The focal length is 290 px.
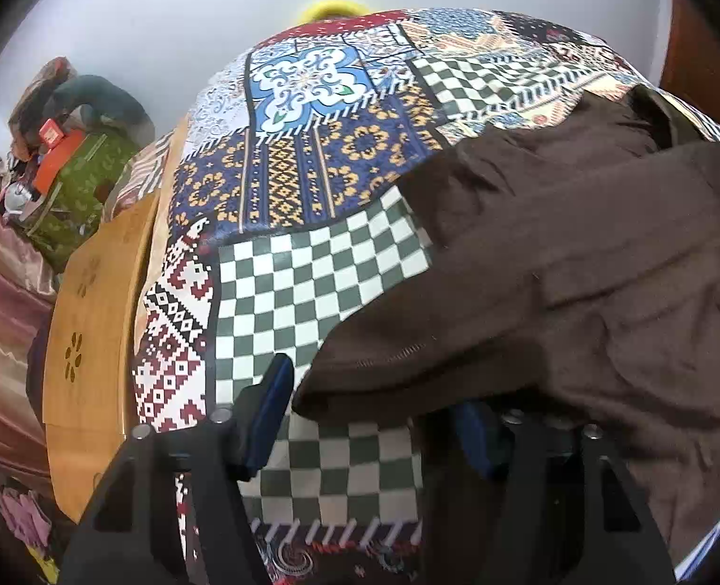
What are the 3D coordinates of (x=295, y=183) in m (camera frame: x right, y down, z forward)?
(-0.054, -0.090, 0.226)

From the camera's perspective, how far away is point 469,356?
0.088 m

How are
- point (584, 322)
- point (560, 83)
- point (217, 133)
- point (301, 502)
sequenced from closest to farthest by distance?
1. point (584, 322)
2. point (301, 502)
3. point (560, 83)
4. point (217, 133)

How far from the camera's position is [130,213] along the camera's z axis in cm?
34.9

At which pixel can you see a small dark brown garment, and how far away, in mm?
(563,274), 78 mm

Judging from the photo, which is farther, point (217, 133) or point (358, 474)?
point (217, 133)

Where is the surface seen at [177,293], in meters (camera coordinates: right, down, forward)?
(-0.142, 0.001, 0.195)

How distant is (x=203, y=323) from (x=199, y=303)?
0.019 meters

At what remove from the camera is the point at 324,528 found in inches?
3.80

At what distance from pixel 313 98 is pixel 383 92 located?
0.246ft

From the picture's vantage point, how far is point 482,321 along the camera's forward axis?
0.290 feet

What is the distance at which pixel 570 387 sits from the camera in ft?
0.222

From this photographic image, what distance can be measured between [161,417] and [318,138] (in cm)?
26.4

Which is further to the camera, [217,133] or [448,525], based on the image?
[217,133]

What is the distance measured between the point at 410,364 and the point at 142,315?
227 millimetres

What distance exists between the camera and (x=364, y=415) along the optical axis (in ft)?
0.371

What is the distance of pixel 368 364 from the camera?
10.6 cm

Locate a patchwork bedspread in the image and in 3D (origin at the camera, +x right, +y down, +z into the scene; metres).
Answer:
(298,283), at (-0.041, -0.006, 0.192)

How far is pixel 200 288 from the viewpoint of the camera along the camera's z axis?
0.196 m
